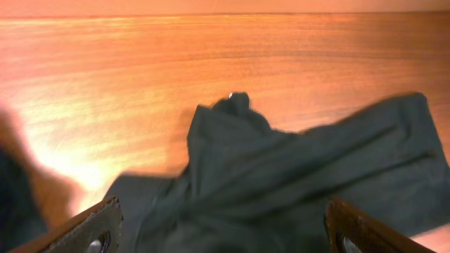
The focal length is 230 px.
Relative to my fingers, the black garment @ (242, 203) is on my right.
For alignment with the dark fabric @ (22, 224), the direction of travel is left.
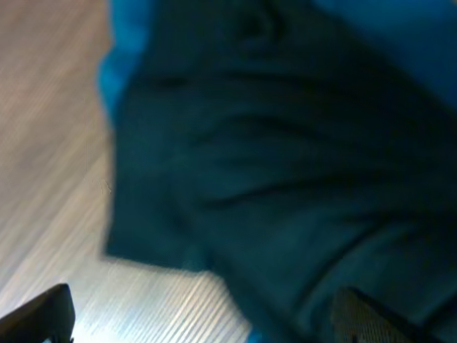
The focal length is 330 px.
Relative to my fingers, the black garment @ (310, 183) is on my right.
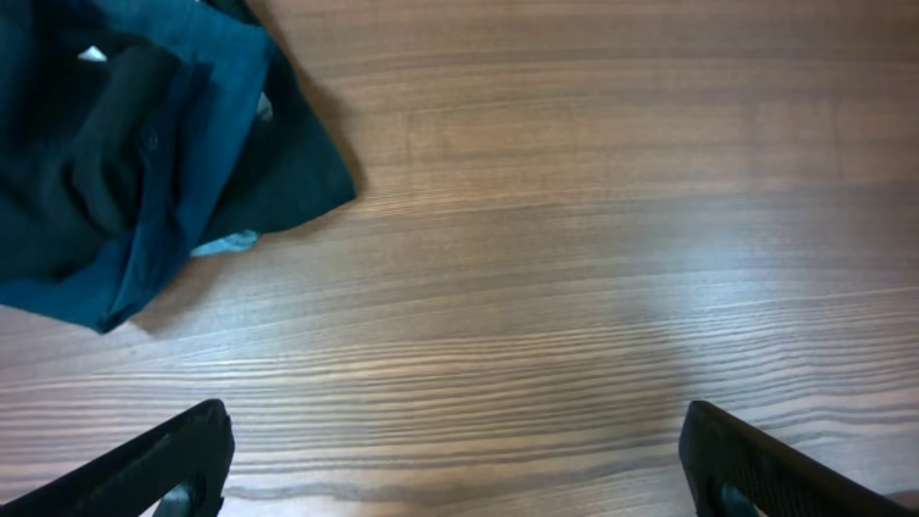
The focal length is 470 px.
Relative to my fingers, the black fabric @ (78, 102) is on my left.
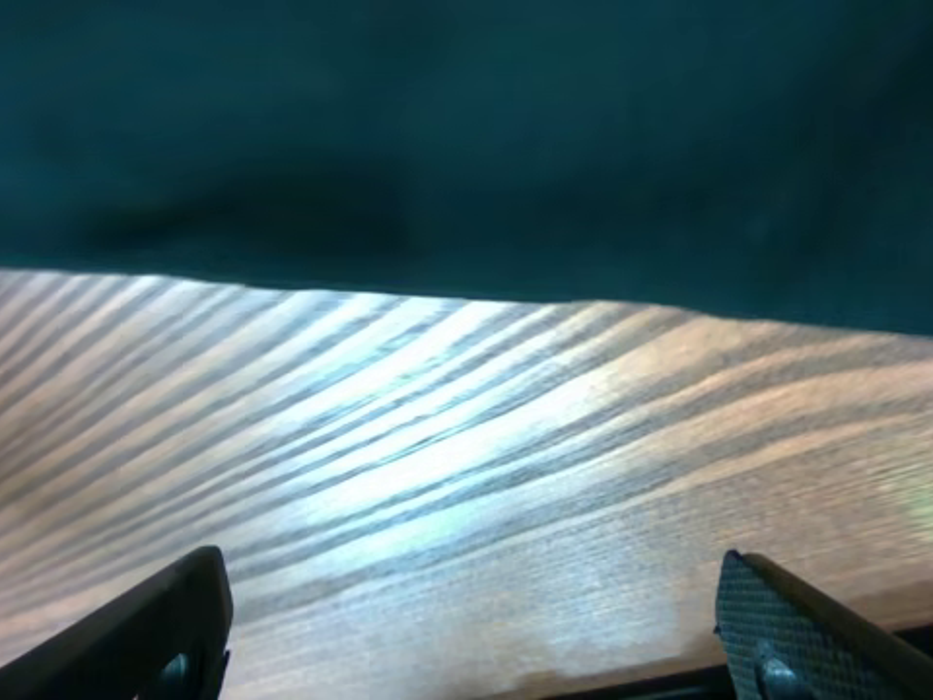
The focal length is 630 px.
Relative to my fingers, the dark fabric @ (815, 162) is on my right.
